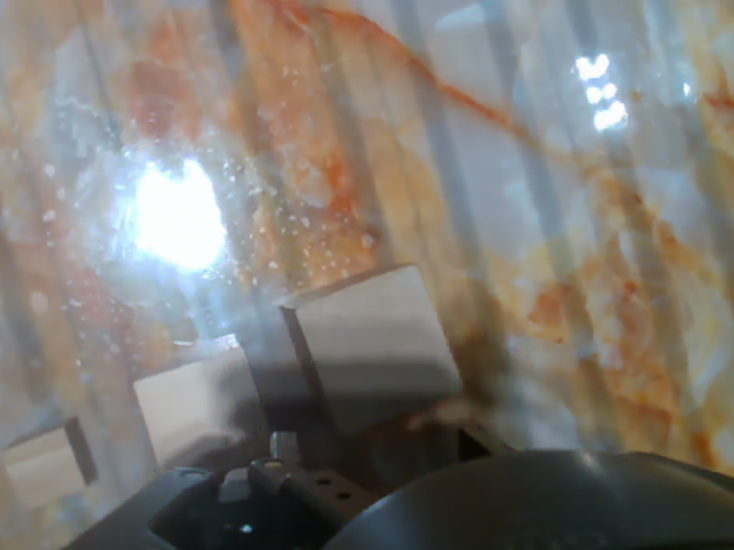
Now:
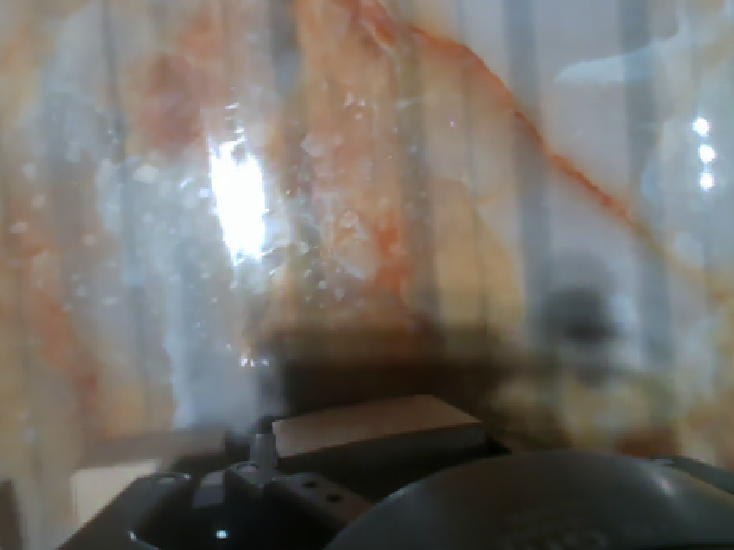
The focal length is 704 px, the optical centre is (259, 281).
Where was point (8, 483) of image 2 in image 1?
[75, 418]
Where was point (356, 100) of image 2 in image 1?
[291, 71]
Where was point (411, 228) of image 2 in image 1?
[351, 161]
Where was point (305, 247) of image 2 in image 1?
[273, 191]
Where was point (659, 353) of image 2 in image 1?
[555, 221]
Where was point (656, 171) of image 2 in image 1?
[523, 85]
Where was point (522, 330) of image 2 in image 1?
[449, 223]
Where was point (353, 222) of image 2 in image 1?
[307, 165]
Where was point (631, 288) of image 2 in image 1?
[523, 176]
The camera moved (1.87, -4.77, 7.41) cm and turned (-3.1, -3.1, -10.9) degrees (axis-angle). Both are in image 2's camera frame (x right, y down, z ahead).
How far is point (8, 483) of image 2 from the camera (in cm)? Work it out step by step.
In image 1: (75, 418)
Lens distortion: small
With the camera's turn undone = (75, 418) rotated by (3.1, 3.1, 10.9) degrees = (98, 345)
Shift in y = 345 − 483 = -138 px
Pixels from centre = 345 − 281 = 64 px
Depth = (focal length × move down − pixels from centre × move ahead) ÷ shift = (704 × (-4.77) − 64 × 7.41) ÷ (-138) = (-3358.08 − 474.24) ÷ (-138) = -3832.32 ÷ (-138) = 27.8 cm
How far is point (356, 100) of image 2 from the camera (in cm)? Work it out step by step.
In image 1: (291, 71)
Lens distortion: small
With the camera's turn undone = (291, 71) rotated by (3.1, 3.1, 10.9) degrees = (374, 42)
Shift in y = 42 − 100 = -58 px
Pixels from centre = 42 − 281 = -239 px
Depth = (focal length × move down − pixels from centre × move ahead) ÷ shift = (704 × (-4.77) − (-239) × 7.41) ÷ (-58) = (-3358.08 − (-1770.99)) ÷ (-58) = -1587.09 ÷ (-58) = 27.4 cm
